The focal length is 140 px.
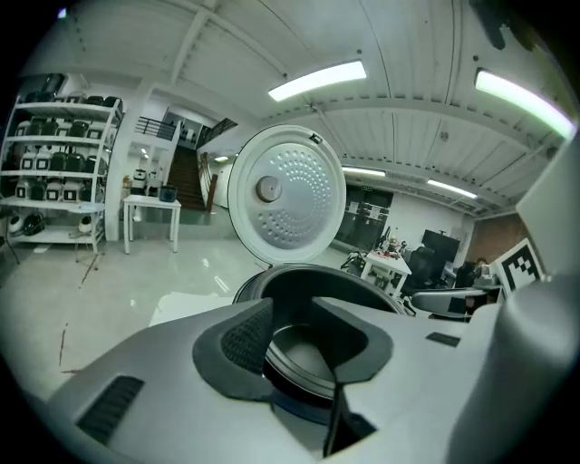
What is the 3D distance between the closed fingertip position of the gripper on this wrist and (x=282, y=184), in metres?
0.184

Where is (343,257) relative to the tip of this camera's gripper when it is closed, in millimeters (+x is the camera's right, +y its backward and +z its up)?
(1624, -3897, -752)

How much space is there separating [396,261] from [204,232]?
11.950 ft

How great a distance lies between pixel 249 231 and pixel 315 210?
6.01 inches

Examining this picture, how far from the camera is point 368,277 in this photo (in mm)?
2848

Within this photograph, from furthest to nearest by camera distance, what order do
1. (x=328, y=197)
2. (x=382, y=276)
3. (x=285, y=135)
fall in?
(x=382, y=276) > (x=328, y=197) > (x=285, y=135)

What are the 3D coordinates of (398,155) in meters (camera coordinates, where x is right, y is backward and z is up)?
(2.357, -2.312, 1.677)

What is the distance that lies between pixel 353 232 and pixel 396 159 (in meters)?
2.650

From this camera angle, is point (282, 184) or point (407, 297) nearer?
point (282, 184)

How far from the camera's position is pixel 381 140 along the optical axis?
6.968 ft

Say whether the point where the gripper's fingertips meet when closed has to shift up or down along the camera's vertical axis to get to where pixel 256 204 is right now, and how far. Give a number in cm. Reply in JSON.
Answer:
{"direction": "up", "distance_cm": 9.8}

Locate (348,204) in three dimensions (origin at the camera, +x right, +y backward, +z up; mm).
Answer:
(2046, -4594, 972)

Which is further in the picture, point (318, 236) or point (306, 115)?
point (306, 115)

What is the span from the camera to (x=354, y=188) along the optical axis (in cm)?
442.7

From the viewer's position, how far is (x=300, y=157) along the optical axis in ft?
0.785

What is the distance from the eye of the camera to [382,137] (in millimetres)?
1992

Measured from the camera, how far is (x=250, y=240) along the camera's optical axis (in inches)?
8.33

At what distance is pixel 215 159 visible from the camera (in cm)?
444.5

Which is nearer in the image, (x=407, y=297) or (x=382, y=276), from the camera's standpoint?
(x=407, y=297)

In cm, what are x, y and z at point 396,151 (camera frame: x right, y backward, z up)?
(223.4, -222.1, 169.4)

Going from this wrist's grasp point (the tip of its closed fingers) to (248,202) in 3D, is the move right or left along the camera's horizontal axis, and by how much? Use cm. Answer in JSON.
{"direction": "left", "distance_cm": 7.4}

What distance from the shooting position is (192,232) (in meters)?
2.487

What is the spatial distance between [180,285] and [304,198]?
169.6 cm

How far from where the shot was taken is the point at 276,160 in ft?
0.709

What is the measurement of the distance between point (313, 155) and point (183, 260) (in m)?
2.200

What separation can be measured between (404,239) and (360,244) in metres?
1.456

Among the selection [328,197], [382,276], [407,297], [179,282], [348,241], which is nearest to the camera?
[328,197]
